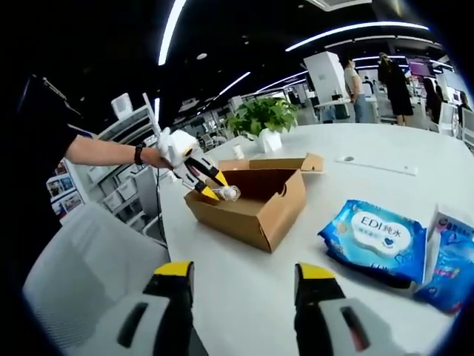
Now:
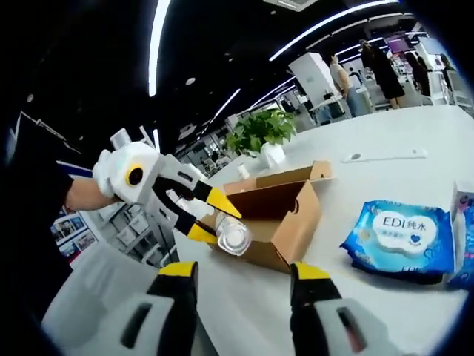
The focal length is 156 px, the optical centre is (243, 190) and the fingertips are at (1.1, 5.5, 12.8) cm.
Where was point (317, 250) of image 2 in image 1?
[296, 234]
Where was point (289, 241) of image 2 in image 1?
[272, 220]
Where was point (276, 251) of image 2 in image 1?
[259, 226]
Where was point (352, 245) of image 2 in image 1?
[328, 234]
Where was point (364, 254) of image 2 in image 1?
[338, 244]
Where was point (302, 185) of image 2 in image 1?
[293, 172]
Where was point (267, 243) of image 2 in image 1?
[252, 217]
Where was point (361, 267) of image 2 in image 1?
[335, 256]
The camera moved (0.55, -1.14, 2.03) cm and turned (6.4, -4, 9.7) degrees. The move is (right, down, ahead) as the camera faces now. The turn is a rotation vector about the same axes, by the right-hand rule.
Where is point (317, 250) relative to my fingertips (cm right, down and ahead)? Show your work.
Match in image 1: (296, 234)
Lens distortion: too large to triangulate
Depth by eye ≈ 24.2 cm
Right of the camera ≈ 13.1 cm
Down from the camera ≈ 10.6 cm
Offset = (right, down, depth) - fingertips = (13.1, 10.6, 24.2) - (1.1, 5.5, 12.8) = (12.0, 5.1, 11.4) cm
Would the fingertips close on that exact spot? no
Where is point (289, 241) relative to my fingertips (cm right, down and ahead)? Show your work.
Match in image 1: (272, 220)
Lens distortion: small
Without the rotation = (272, 220) rotated by (-6.4, 4, -9.7) degrees = (291, 233)
Parallax in y = 233 - 241 = -8 px, too small to triangulate
Depth by eye ≈ 22.1 cm
Right of the camera ≈ 6.8 cm
Down from the camera ≈ 7.6 cm
Offset = (right, down, depth) - fingertips = (6.8, 7.6, 22.1) - (1.1, 5.5, 12.8) = (5.7, 2.1, 9.3) cm
Would the fingertips close on that exact spot? no
